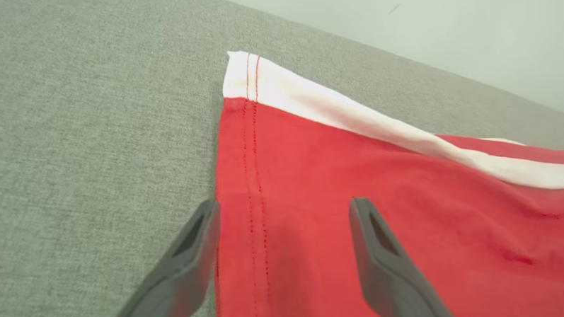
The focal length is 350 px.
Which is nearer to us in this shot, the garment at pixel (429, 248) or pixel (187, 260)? pixel (187, 260)
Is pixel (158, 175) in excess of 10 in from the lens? no
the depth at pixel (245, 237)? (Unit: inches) about 5.7 in
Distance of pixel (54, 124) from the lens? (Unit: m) about 0.161 m
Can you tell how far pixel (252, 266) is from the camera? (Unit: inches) about 5.4 in
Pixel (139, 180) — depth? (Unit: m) about 0.156 m
